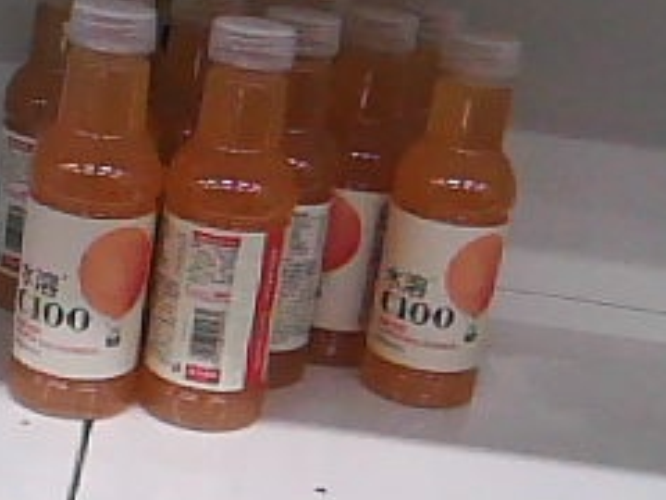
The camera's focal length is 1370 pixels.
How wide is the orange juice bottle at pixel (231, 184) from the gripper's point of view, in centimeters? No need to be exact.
6 cm

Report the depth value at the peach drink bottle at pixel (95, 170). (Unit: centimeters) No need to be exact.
63 cm

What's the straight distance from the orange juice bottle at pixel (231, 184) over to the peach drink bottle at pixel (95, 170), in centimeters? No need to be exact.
6 cm

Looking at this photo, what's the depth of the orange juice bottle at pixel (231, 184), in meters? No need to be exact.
0.64 m

